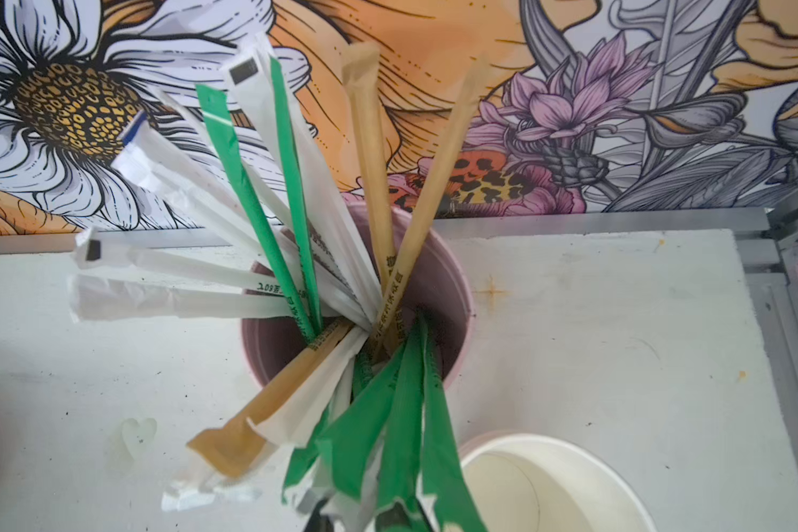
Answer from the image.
1. Which side of the frame, left or right, is free of the pink cup?
a: right
b: left
a
2. If you ran np.flipud on the photo, which side would the pink cup appear on, right or left?
a: right
b: left
b
